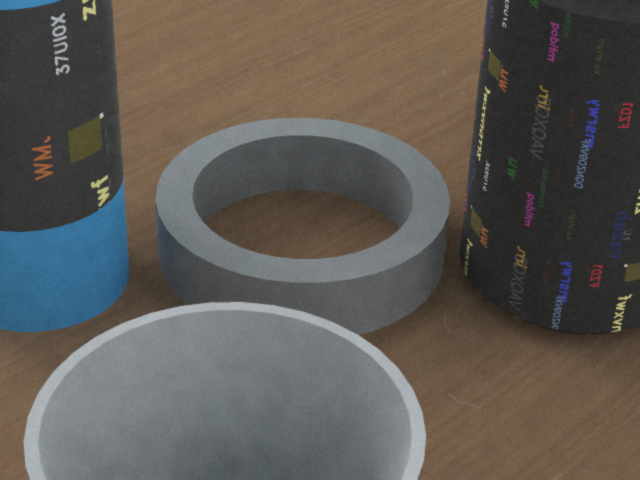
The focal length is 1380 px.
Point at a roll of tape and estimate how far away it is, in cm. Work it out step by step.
Pixel: (314, 165)
Edges: (156, 194), (445, 244)
Size in pixels = √((445 − 156)² + (244 − 194)²) = 293 px
Physical size ≈ 10.0 cm
Distance from the camera = focal length × physical size ÷ size in pixels = 1380 × 10.0 ÷ 293 = 47.1 cm
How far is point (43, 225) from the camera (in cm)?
42.5
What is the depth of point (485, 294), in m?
0.459
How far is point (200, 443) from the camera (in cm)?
34.3
